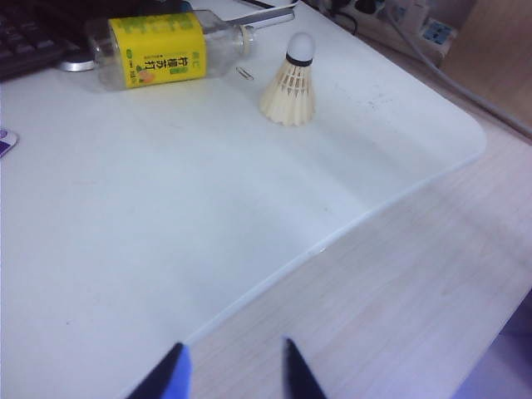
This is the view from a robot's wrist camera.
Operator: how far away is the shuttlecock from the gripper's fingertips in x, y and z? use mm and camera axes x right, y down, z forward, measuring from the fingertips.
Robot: 24, -140, 288
